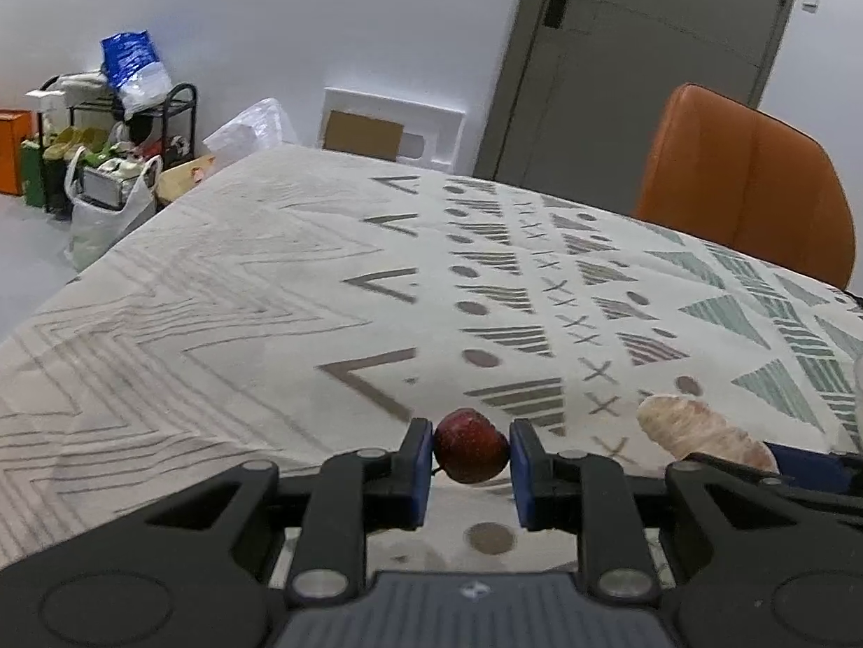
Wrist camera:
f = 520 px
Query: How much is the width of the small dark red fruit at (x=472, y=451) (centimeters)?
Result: 2.0 centimeters or so.
